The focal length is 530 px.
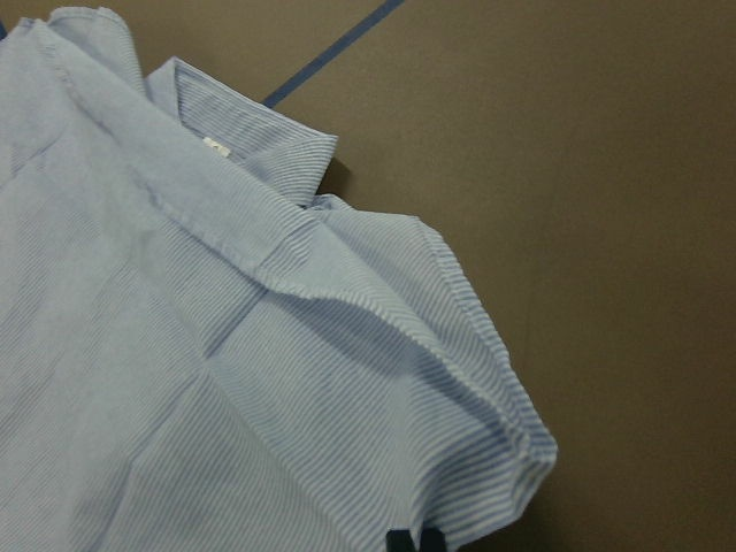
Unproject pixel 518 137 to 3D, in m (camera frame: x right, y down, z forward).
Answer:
(0.080, -0.074, 0.288)

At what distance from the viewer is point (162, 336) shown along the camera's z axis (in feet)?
0.848

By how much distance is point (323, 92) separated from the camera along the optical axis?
1.096 feet

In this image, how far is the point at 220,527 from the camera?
218 millimetres

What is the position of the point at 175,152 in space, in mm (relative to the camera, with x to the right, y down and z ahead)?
(-103, -65, 283)

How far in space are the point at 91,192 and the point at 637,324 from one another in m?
0.294

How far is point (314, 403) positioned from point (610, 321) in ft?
0.459

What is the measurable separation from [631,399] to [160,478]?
0.680 ft

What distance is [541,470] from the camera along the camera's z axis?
168mm

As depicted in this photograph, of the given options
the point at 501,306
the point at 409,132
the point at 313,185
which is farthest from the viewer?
the point at 409,132

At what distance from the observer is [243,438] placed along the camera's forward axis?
0.224m

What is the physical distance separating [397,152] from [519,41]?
96 mm

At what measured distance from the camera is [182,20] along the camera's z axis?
0.398m

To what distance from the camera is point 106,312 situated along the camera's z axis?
277mm

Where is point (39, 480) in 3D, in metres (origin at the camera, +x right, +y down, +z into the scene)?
(-0.160, 0.100, 0.257)

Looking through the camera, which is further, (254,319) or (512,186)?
(512,186)

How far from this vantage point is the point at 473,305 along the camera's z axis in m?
0.205

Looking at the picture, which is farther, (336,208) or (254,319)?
(336,208)

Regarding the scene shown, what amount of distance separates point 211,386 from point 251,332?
0.030 meters

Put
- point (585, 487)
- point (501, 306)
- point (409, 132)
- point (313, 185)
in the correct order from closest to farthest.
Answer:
point (585, 487) < point (501, 306) < point (313, 185) < point (409, 132)

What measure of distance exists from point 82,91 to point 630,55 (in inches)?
12.29

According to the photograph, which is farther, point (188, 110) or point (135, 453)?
point (188, 110)

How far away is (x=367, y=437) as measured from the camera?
193mm
